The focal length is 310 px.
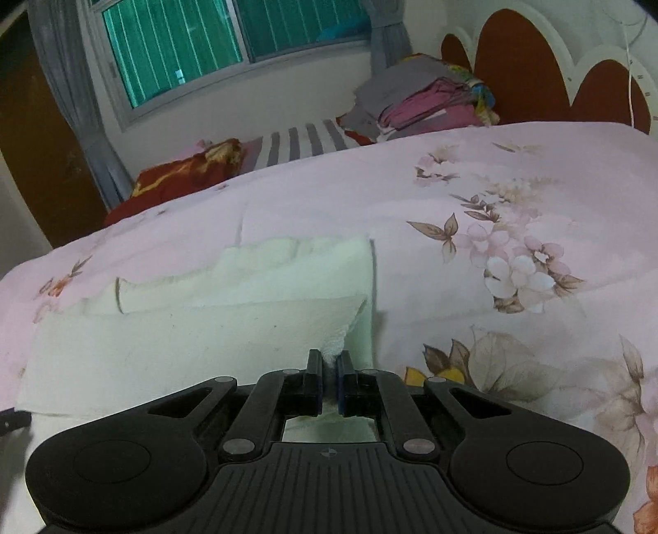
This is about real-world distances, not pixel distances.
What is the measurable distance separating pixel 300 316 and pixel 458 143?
14.45 inches

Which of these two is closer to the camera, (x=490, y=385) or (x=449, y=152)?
(x=490, y=385)

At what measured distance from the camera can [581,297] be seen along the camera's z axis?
0.584 ft

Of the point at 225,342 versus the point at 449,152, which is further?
the point at 449,152

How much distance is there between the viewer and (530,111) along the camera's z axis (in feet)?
2.911

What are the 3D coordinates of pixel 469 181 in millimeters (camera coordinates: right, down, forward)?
(162, -119, 316)

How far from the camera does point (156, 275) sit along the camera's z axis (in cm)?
30.3

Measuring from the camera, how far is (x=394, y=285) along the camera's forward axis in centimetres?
23.2

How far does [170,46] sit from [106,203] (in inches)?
43.29

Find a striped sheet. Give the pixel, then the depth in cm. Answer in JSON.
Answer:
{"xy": [304, 139], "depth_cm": 142.5}

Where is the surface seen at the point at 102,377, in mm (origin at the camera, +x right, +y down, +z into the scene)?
(-204, 84, 210)

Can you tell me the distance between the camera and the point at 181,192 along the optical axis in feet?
3.494

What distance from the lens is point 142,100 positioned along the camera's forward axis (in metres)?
1.426

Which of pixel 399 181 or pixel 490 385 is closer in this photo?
pixel 490 385

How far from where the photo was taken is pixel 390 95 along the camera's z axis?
1180 mm

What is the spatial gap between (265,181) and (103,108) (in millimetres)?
1917

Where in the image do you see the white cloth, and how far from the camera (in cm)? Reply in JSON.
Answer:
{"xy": [185, 340], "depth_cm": 22.1}

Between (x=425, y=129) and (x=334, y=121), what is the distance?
0.721 meters

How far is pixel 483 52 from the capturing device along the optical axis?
3.285 ft
